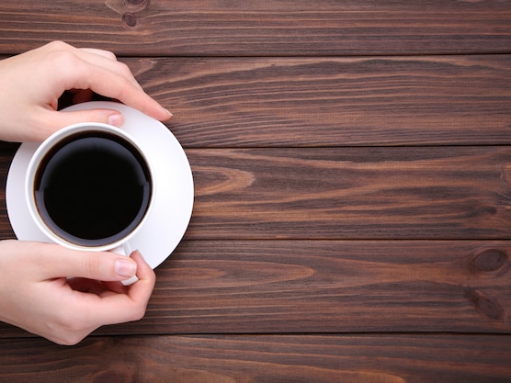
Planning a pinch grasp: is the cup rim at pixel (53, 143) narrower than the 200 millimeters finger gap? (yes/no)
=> yes
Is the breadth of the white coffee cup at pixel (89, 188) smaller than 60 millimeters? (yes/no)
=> no
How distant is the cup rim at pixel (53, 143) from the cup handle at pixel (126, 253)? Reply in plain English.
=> The direct distance between the cup handle at pixel (126, 253) and the cup rim at pixel (53, 143) works out to 97 millimeters.
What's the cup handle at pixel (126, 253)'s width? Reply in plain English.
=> The breadth of the cup handle at pixel (126, 253) is about 14 millimeters.
